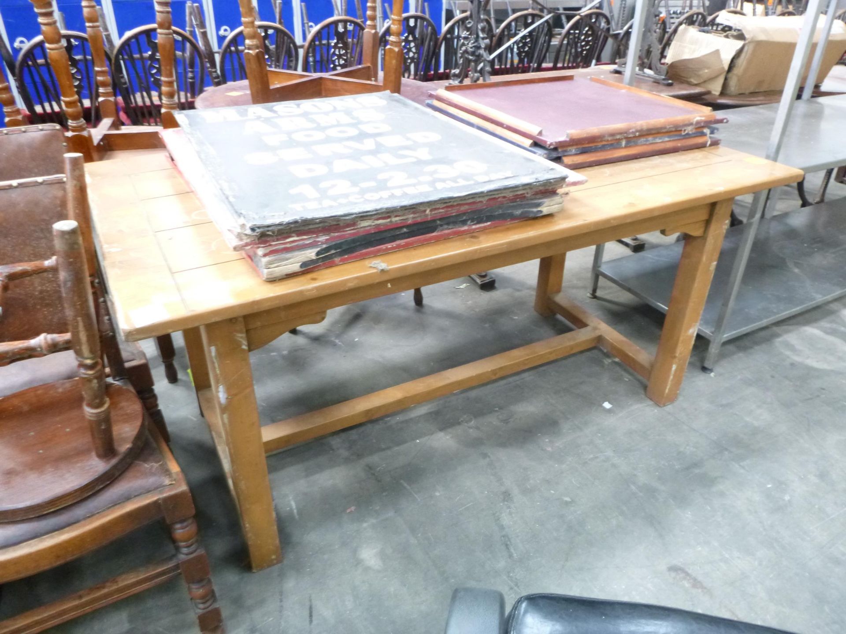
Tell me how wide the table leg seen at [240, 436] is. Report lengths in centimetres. About 9.3 centimetres.
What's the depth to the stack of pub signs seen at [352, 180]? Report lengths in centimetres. About 187.1 centimetres.
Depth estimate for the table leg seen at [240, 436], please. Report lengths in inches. About 78.2 inches.
